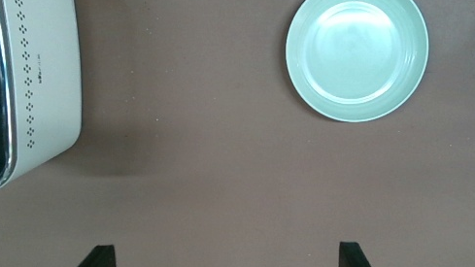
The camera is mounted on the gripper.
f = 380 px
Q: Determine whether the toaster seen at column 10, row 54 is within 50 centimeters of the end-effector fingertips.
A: yes
